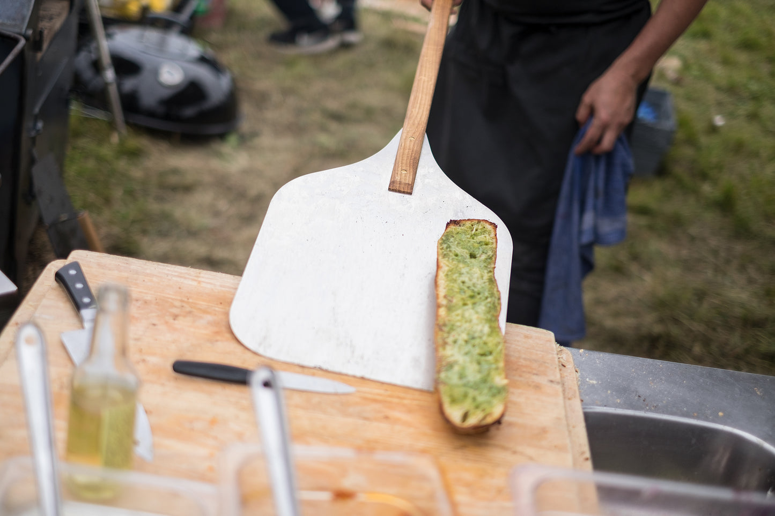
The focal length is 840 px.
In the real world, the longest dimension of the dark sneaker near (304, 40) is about 30 centimetres.
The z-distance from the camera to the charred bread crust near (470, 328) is 108 centimetres.
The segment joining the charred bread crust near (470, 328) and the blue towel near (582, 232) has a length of 59 centimetres.
